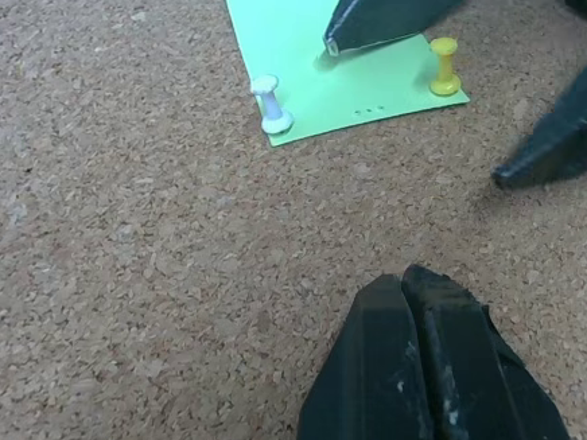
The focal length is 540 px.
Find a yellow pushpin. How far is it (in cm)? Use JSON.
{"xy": [446, 84], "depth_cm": 13.7}
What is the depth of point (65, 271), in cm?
10.7
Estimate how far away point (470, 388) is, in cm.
6.4
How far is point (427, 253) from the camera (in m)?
0.112
